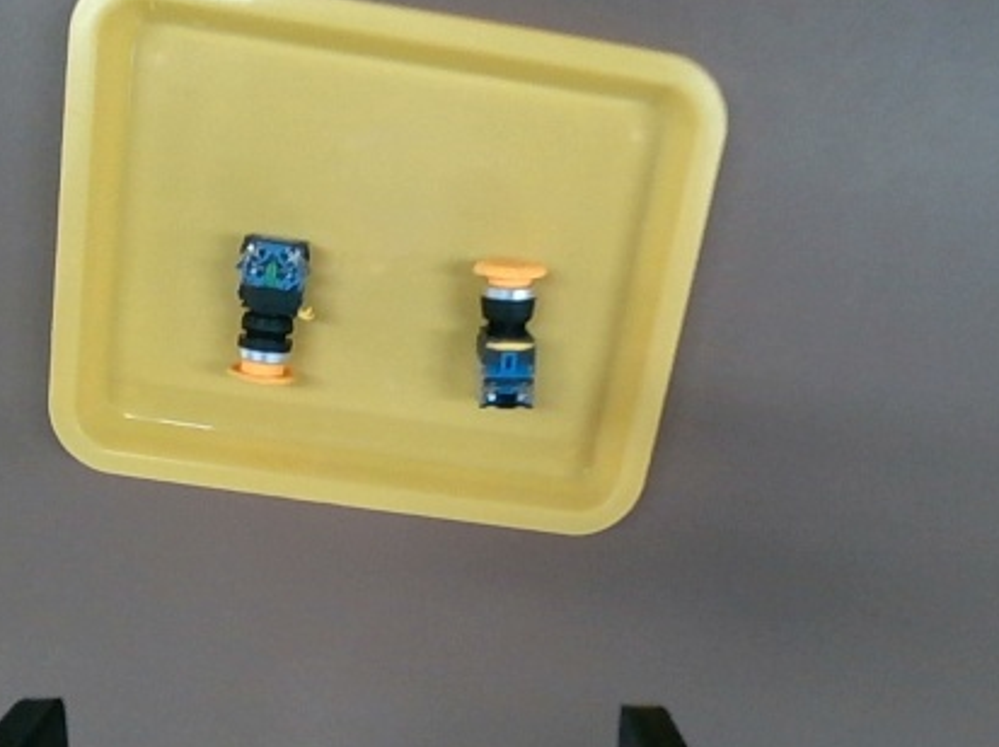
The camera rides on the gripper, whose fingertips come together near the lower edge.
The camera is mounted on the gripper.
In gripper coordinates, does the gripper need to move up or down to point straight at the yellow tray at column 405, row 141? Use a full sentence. It's up.
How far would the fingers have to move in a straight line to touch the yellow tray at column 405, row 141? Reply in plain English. Distance from the fingertips to the yellow tray at column 405, row 141: 15.2 in.
